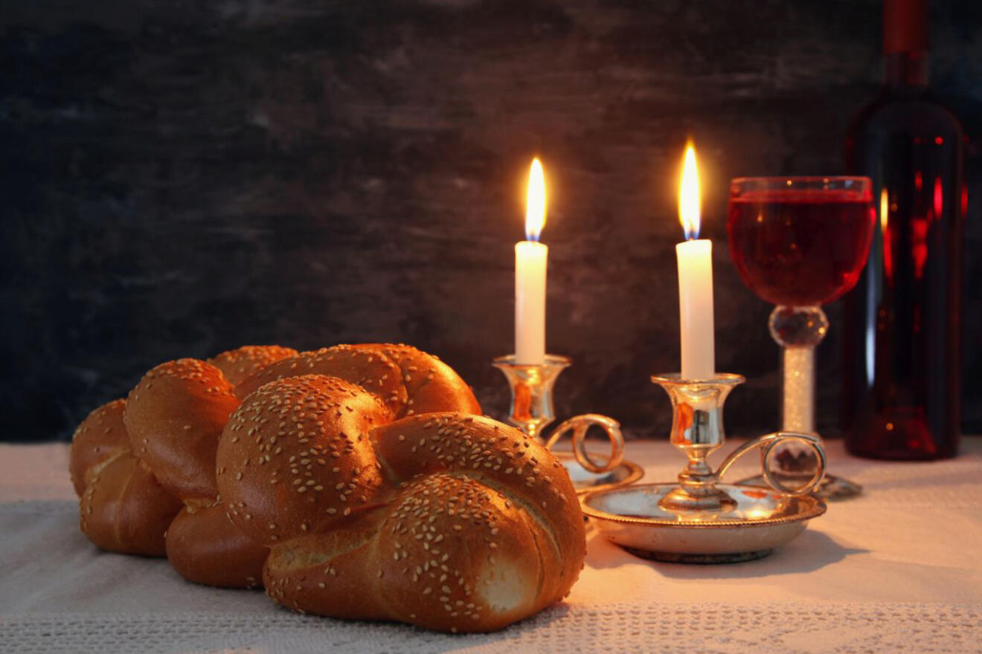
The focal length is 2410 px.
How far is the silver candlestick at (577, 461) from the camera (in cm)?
139.1
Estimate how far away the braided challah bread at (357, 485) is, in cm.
120.3
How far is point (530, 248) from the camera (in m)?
1.398
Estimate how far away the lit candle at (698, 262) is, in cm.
127.0
